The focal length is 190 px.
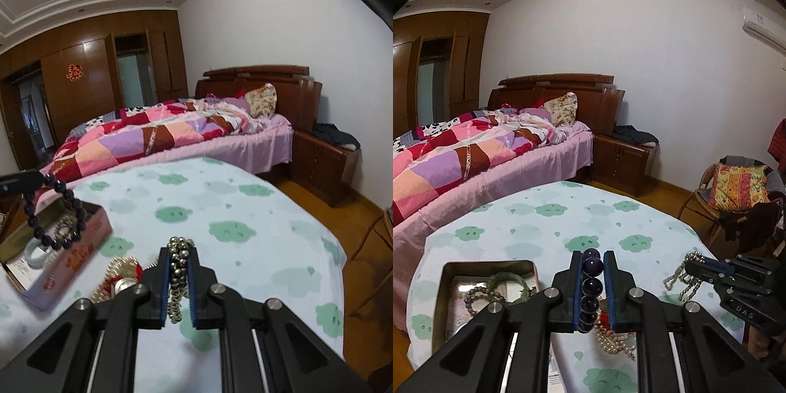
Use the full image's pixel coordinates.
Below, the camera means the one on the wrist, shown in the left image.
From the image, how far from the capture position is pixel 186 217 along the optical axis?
1.006 feet

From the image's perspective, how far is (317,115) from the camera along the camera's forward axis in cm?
123.3

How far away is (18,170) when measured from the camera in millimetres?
2094

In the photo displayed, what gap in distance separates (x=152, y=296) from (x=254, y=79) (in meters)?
2.164

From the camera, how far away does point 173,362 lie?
121 mm

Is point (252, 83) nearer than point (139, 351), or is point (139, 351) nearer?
point (139, 351)

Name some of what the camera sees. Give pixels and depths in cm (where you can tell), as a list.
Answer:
- worktop (211,205): 32.6 cm
- silver ball chain (178,272)
- open metal tin (77,261): 21.7 cm

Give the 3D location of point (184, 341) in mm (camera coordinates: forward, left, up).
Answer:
(142, 7, -142)

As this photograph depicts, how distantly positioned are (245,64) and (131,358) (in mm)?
2567

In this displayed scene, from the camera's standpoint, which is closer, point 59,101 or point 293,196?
point 293,196

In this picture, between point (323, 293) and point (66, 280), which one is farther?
point (66, 280)

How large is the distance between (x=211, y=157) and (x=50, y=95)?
3057 mm

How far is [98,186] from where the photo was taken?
418mm

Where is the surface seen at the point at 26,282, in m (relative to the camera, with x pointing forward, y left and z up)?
(0.172, 0.263, -0.133)

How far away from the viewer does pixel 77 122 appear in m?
2.545

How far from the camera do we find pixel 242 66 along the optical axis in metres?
1.899

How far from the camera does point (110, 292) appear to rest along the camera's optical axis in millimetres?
181

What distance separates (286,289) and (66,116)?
3.514 meters
